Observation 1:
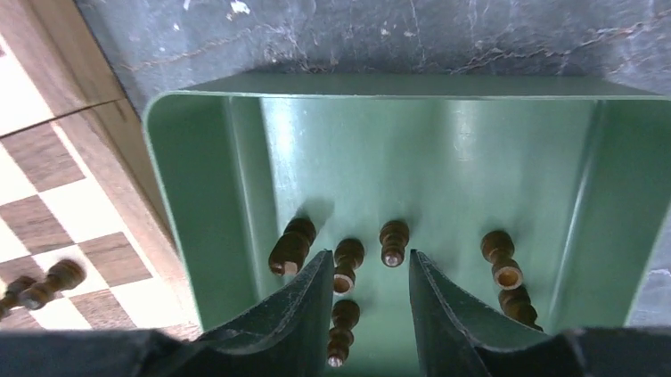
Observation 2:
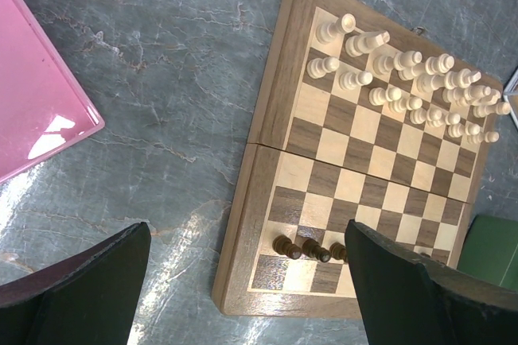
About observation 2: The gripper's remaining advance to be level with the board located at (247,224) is 7 cm.
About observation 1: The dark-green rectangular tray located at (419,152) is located 7 cm from the end effector's fingertips.
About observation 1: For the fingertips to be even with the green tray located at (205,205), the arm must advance 3 cm.
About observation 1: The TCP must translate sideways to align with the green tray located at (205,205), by 7 cm to the left.
